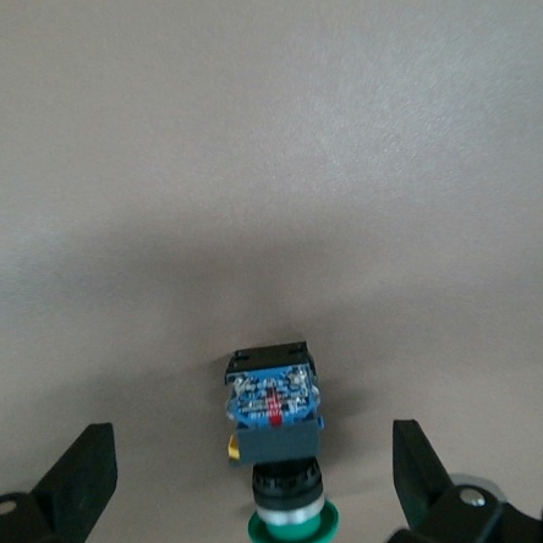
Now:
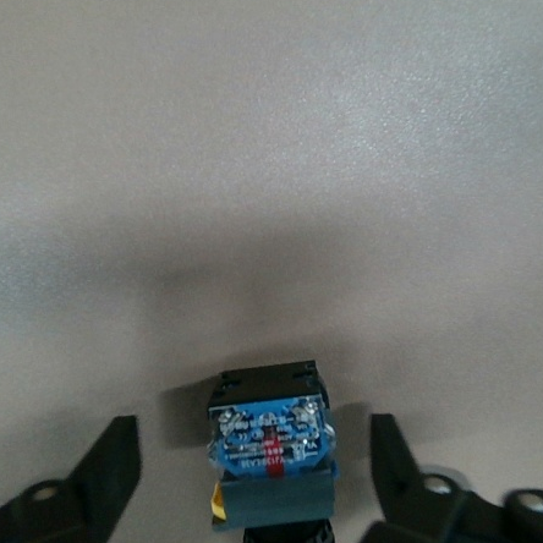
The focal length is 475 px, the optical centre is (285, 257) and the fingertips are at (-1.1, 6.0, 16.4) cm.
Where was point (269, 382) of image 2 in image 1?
[271, 356]
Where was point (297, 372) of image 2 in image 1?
[292, 349]
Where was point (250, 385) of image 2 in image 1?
[256, 359]
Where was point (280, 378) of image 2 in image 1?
[279, 353]
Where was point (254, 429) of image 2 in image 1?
[259, 390]
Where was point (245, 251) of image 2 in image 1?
[253, 258]
